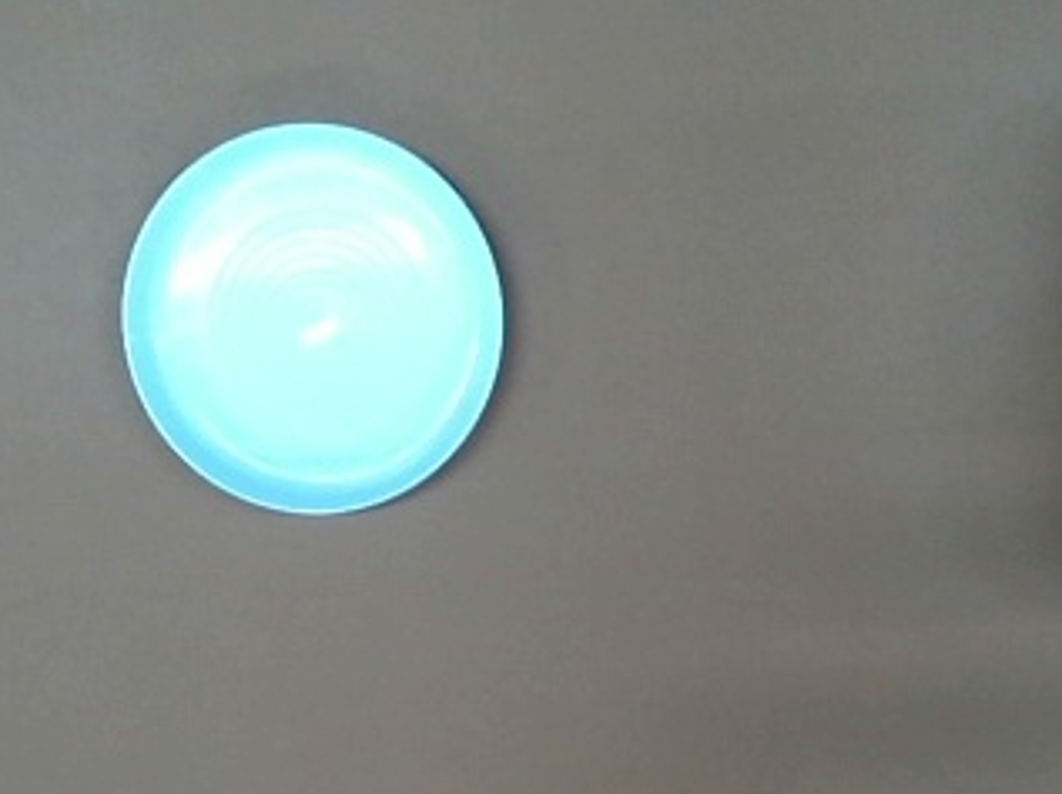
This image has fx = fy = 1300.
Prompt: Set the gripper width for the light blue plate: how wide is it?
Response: 7.2 inches

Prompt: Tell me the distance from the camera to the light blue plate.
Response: 24.7 inches

